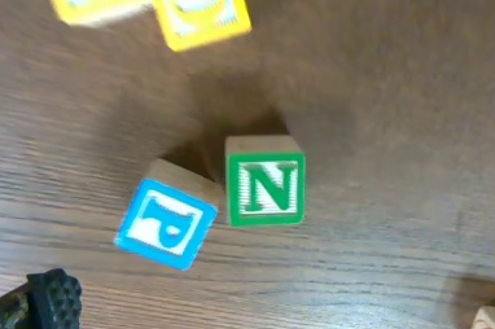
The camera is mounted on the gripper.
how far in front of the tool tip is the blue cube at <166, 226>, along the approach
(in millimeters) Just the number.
61
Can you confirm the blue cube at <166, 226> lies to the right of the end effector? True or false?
false
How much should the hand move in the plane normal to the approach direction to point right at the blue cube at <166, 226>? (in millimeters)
left by 46, then down by 29
